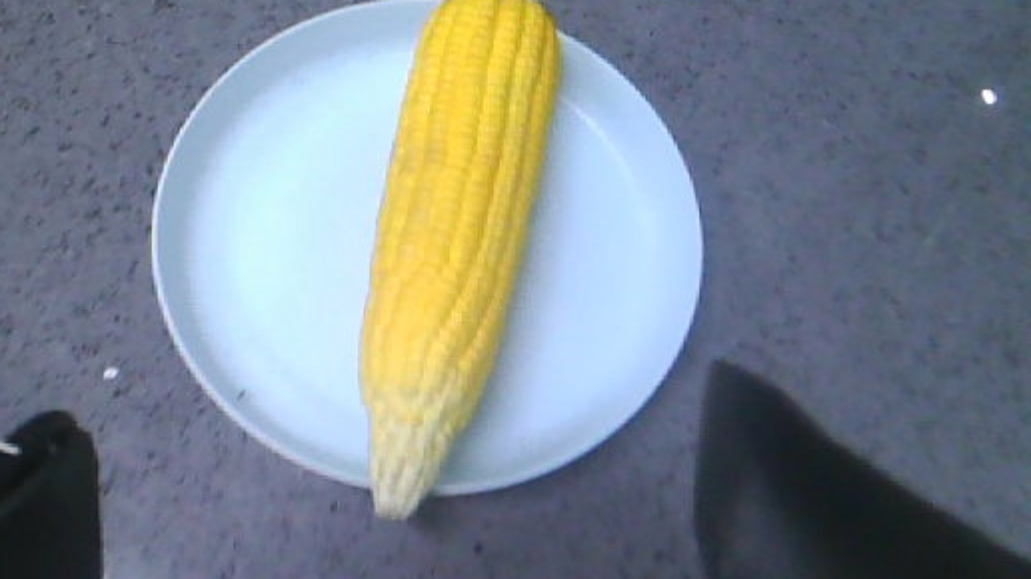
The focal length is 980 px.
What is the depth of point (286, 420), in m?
0.315
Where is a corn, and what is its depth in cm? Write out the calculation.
Position in the image: (474, 128)
Edges: (376, 240), (518, 269)
Apparent size = sqrt((518 - 376)^2 + (269 - 240)^2) = 145 px
Real size: about 4.6 cm
Distance from the camera = focal length * real size / apparent size = 980 * 4.6 / 145 = 31.1 cm
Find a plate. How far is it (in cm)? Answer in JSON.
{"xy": [268, 194], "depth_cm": 35.3}
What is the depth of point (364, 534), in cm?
30.9
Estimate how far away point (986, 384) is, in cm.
33.4
